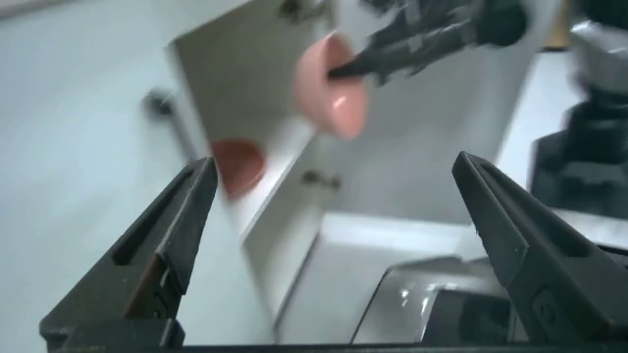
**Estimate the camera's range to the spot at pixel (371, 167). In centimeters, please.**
76.5 centimeters

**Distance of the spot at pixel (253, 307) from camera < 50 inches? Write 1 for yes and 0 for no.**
1

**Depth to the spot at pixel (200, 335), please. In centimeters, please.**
40.4 centimeters

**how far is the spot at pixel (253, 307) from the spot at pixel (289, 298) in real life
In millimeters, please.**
317 millimeters

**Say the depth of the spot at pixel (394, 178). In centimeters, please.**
77.1 centimeters

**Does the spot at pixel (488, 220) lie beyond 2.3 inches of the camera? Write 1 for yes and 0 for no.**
1

